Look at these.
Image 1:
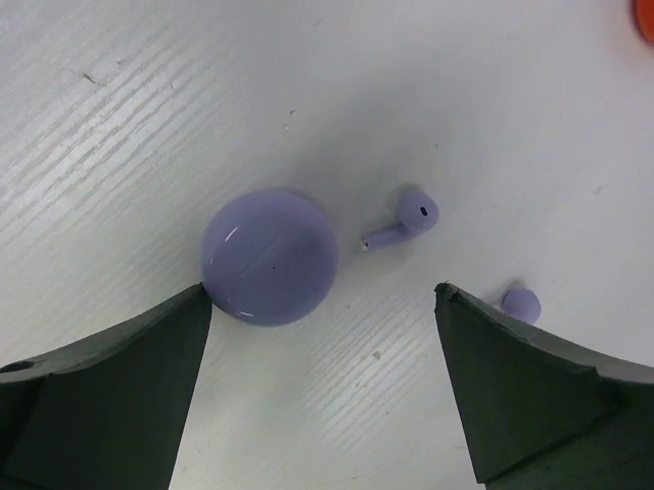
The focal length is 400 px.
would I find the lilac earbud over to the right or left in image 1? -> Right
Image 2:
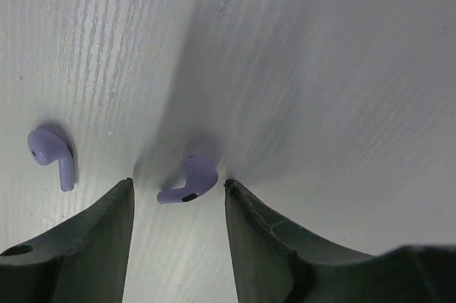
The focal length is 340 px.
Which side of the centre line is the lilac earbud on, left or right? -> Left
